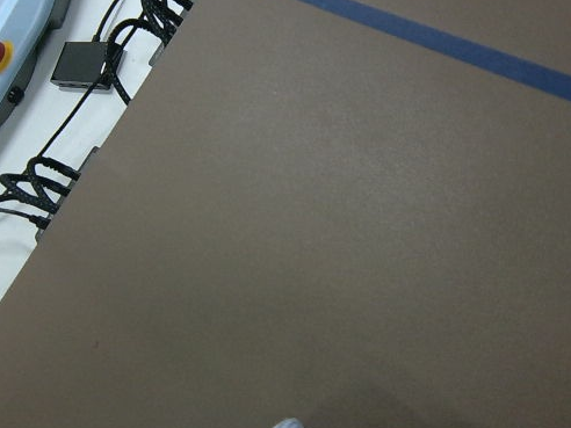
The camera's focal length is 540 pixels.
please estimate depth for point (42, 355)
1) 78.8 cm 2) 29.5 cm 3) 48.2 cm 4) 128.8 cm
2
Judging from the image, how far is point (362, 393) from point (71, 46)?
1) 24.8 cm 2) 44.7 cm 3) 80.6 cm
2
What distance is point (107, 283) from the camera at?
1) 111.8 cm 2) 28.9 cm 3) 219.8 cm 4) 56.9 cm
2
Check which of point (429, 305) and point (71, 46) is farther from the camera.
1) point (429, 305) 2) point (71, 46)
2
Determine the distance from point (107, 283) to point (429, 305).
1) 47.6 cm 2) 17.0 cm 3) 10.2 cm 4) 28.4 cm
2
